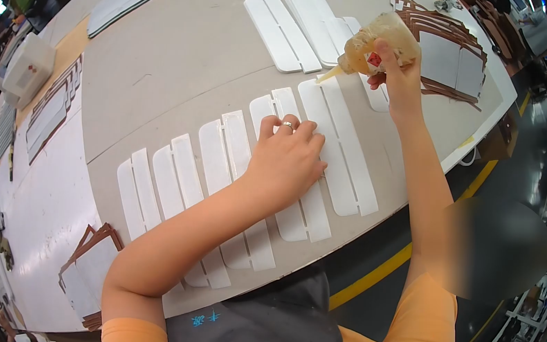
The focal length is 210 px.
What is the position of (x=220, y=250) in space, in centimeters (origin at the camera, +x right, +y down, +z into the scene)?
(-7.3, 11.0, 27.3)

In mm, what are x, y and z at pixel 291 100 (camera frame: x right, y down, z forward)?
(27, -106, 309)

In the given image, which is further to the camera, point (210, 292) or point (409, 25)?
point (409, 25)

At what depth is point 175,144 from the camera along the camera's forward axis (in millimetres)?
291

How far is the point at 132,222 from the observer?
0.274m

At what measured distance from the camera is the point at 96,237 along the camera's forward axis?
10.21 inches

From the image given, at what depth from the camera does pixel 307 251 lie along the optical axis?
27.7 centimetres

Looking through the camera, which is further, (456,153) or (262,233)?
(456,153)

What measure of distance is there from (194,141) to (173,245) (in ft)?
0.532

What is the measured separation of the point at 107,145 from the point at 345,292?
1228 mm

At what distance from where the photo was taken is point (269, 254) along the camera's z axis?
275 millimetres

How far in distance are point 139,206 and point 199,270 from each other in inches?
5.32

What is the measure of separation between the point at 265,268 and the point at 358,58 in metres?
0.302

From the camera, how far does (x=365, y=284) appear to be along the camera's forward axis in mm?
991

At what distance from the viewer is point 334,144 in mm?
301

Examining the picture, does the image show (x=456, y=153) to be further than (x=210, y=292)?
Yes

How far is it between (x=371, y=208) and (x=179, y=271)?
268 mm

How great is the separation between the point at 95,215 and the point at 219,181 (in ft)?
0.819

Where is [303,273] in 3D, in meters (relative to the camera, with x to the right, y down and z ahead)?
(0.071, 0.237, 0.449)

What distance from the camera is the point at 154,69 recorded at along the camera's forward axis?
12.32 inches

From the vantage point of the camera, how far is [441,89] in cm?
32.6
